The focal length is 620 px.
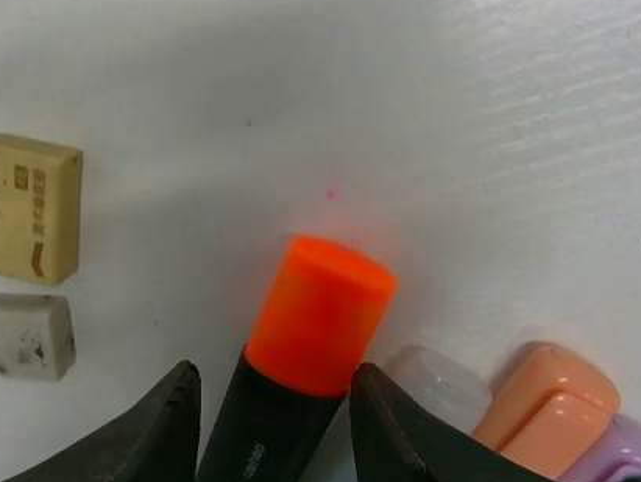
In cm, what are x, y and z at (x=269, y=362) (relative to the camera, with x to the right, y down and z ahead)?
(-1.2, 2.8, 13.9)

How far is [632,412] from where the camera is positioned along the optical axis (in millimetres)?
151

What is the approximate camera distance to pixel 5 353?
14.8 cm

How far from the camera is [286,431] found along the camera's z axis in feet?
0.47

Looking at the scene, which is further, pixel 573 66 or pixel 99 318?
pixel 99 318

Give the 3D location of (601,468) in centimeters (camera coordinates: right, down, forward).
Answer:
(6.5, 5.3, 14.3)

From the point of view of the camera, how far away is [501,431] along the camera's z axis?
0.14 m

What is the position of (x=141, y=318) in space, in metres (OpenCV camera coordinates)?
(-0.046, 0.020, 0.154)

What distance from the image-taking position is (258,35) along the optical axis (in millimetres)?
130

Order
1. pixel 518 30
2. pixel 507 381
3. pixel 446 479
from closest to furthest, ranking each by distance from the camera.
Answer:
pixel 446 479 < pixel 518 30 < pixel 507 381

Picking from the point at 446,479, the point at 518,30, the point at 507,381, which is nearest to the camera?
the point at 446,479

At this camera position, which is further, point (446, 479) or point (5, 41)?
point (5, 41)

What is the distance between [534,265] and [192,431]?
0.275 ft

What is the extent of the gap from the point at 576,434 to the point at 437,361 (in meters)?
0.03

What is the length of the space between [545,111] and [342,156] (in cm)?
4.3

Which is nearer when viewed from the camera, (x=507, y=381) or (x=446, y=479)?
(x=446, y=479)

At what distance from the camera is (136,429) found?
9.6 cm

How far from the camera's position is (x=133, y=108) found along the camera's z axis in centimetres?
13.7

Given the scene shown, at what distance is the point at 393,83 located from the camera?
13.1 centimetres

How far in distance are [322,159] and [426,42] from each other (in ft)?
0.10

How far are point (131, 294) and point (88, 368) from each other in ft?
0.09

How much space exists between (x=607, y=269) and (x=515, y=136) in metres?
0.04

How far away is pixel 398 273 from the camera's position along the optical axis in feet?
0.47
